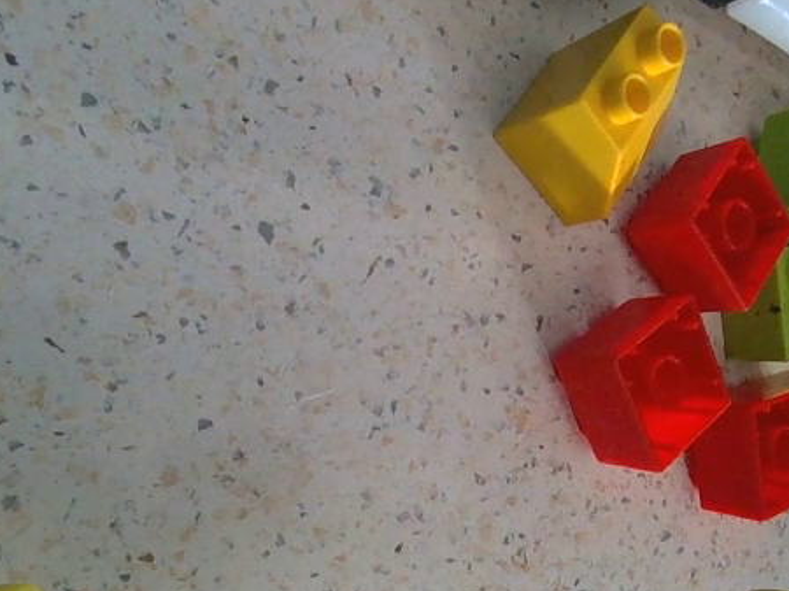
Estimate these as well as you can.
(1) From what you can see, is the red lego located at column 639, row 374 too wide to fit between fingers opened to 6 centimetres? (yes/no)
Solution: No
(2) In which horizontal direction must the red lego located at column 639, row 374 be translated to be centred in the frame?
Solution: left
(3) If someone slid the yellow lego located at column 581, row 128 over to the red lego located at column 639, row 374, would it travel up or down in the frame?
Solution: down
